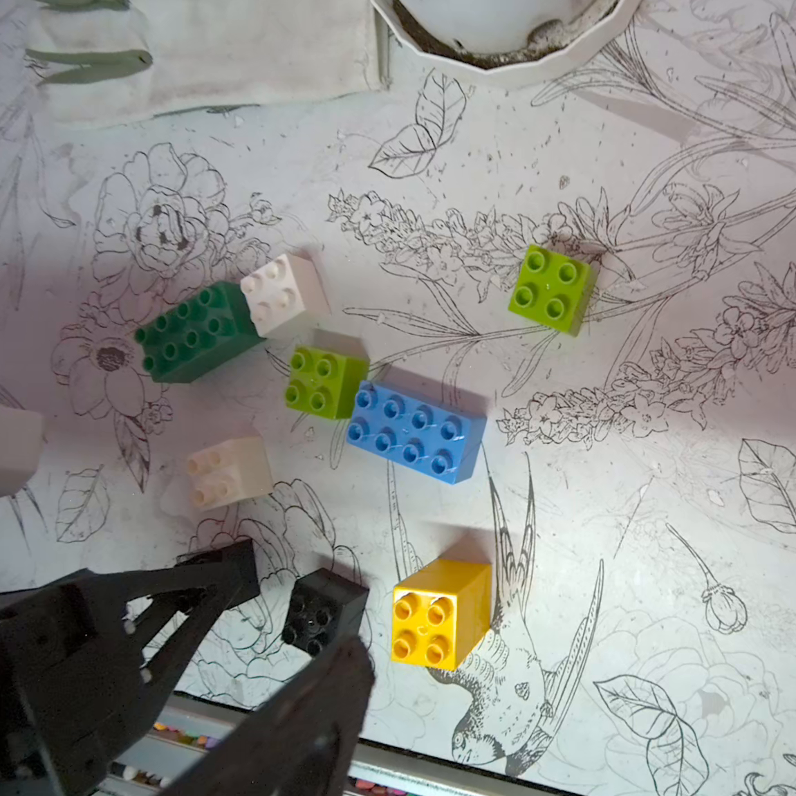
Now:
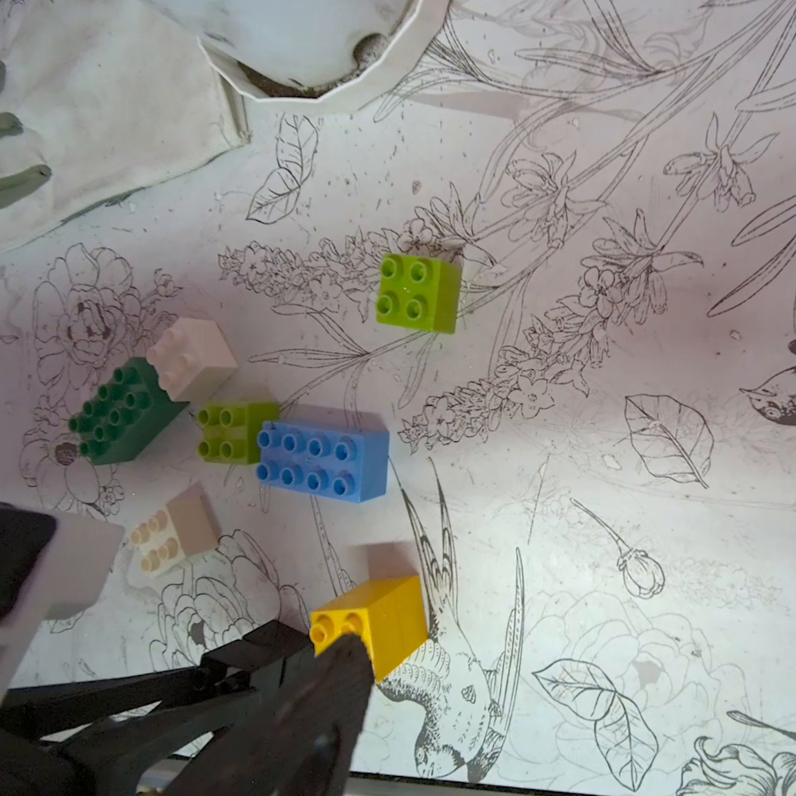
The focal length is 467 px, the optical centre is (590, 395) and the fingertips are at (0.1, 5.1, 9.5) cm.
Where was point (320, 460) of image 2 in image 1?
[420, 433]
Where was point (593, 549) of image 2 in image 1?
[679, 576]
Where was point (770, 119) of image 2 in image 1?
out of view
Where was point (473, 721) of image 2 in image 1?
[521, 717]
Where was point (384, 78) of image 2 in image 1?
[555, 66]
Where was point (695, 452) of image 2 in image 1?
out of view
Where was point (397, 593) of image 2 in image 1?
[477, 582]
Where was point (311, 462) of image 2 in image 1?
[409, 433]
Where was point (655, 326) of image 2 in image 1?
[785, 378]
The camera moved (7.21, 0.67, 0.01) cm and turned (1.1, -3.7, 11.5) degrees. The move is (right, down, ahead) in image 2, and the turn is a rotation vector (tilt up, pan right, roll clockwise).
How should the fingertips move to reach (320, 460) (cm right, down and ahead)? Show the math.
In image 1: (420, 433)
Lens distortion: small
Corrected for the turn = (420, 433) rotated by (-1.1, 3.7, -11.5) degrees = (464, 471)
Parallax in x = 464 - 320 = 144 px
Pixels from centre = 464 - 590 = -126 px
Depth = (focal length · move right - pixels from centre · move ahead) / parallax = (467 · 7.21 - (-126) · 0.01) / 144 = (3367.07 - (-1.26)) / 144 = 3368.33 / 144 = 23.4 cm
Right of the camera ≈ -13.6 cm
Down from the camera ≈ 3.0 cm
From the fingertips = (right, down, depth) - fingertips = (-13.6, 3.0, 23.4) - (0.1, 5.1, 9.5) = (-13.7, -2.1, 13.9) cm
Between the fingers? no
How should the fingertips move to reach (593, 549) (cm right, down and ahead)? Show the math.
In image 1: (679, 576)
Lens distortion: small
Corrected for the turn = (679, 576) rotated by (-1.1, 3.7, -11.5) degrees = (748, 565)
Parallax in x = 748 - 593 = 155 px
Pixels from centre = 748 - 590 = 158 px
Depth = (focal length · move right - pixels from centre · move ahead) / parallax = (467 · 7.21 - 158 · 0.01) / 155 = (3367.07 - 1.58) / 155 = 3365.49 / 155 = 21.7 cm
Right of the camera ≈ 0.1 cm
Down from the camera ≈ 6.7 cm
From the fingertips = (right, down, depth) - fingertips = (0.1, 6.7, 21.7) - (0.1, 5.1, 9.5) = (0.0, 1.6, 12.2) cm
Between the fingers? no
